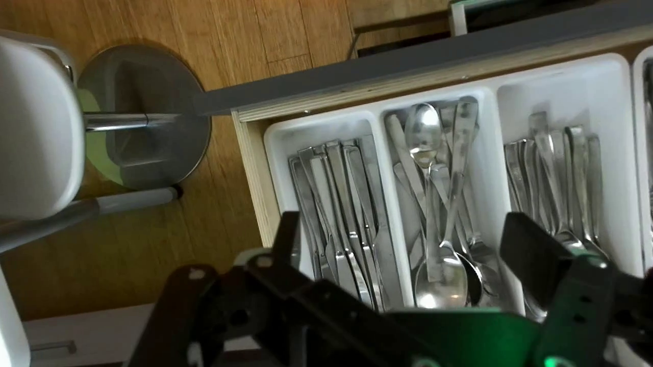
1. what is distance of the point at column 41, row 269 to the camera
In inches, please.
53.7 inches.
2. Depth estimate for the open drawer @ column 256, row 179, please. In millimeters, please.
371 millimeters.
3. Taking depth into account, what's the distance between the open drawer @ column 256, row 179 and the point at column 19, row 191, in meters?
0.615 meters.
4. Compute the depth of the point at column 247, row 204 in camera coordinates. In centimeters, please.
122.1 centimeters.
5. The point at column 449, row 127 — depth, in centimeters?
41.6 centimeters.
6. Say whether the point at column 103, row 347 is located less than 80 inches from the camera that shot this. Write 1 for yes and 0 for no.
1
